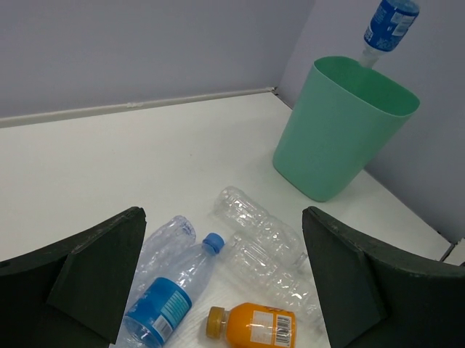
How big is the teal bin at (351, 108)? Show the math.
Real size: about 30.7 cm
Opposite edges: (286, 178), (376, 72)
Apparent size = sqrt((376 - 286)^2 + (178 - 72)^2) = 139 px
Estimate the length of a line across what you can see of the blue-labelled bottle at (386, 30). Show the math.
Real size: about 6.0 cm
Opposite edges: (371, 21), (401, 39)
Apparent size = sqrt((401 - 371)^2 + (39 - 21)^2) = 35 px
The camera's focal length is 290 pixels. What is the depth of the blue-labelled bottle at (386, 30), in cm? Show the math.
Distance from the camera = focal length * real size / apparent size = 290 * 6.0 / 35 = 49.7 cm
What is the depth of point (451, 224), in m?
0.74
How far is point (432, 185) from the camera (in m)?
0.75
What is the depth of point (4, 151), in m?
0.51
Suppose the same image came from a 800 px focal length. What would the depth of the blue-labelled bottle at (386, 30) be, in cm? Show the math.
Distance from the camera = focal length * real size / apparent size = 800 * 6.0 / 35 = 137.1 cm
